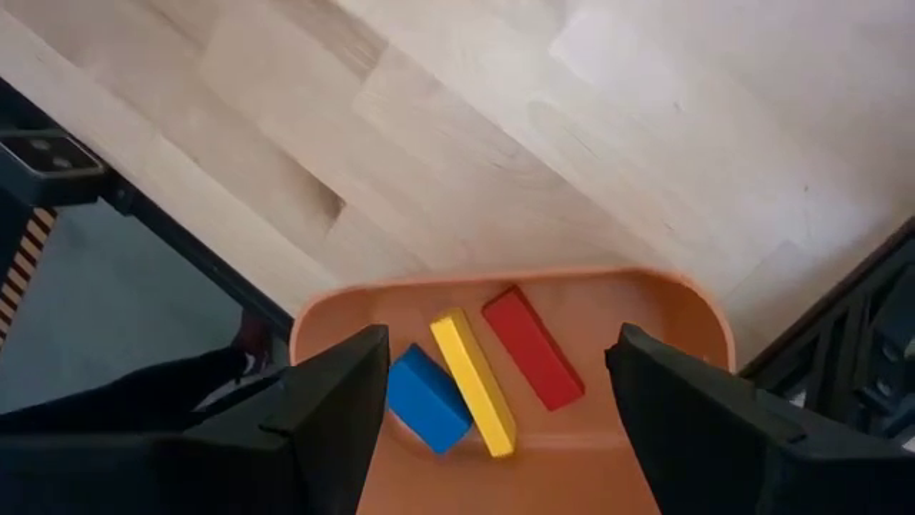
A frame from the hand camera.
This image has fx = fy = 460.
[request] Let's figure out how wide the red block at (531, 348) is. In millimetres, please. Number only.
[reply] 27
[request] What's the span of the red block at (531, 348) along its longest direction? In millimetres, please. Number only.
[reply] 79
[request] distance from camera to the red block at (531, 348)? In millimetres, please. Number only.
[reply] 275
